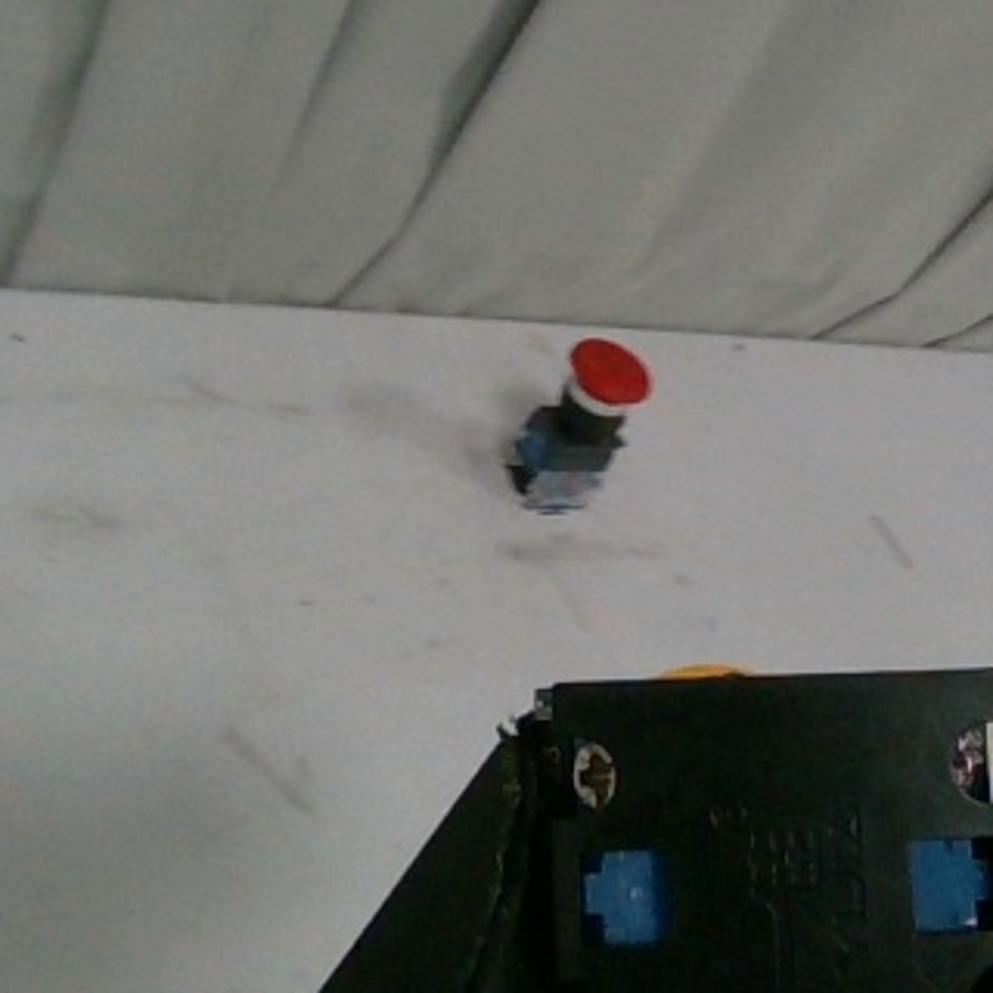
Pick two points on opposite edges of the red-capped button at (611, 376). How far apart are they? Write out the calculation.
Physical size ≈ 3.5 cm
Edge pixels: (580, 345), (637, 402)
Size in the image = √((637 − 580)² + (402 − 345)²) = 81 px
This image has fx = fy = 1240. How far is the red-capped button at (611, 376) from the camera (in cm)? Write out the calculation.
Depth = focal length × physical size ÷ size in the image = 1240 × 3.5 ÷ 81 = 53.6 cm
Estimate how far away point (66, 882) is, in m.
0.349
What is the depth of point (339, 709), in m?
0.435
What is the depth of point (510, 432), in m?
0.592
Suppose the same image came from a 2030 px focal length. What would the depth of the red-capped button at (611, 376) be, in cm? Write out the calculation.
Depth = focal length × physical size ÷ size in the image = 2030 × 3.5 ÷ 81 = 87.7 cm
